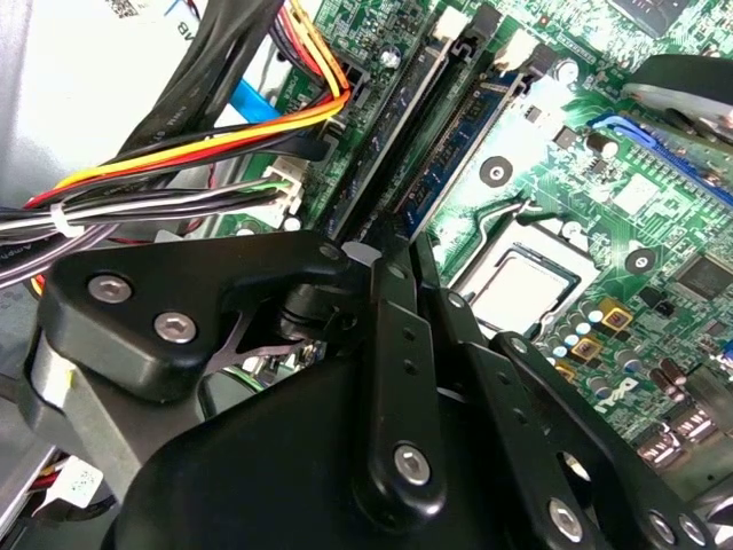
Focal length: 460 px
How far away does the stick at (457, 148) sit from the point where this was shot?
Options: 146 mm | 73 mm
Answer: 146 mm
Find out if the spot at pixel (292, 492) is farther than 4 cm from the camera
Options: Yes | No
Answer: Yes
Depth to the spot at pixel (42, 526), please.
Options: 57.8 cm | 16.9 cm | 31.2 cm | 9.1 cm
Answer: 16.9 cm
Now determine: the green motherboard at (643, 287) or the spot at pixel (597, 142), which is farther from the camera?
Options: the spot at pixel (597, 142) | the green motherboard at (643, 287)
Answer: the green motherboard at (643, 287)
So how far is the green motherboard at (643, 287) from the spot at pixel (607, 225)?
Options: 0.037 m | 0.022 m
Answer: 0.037 m
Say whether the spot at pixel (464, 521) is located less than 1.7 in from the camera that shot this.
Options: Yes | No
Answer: No
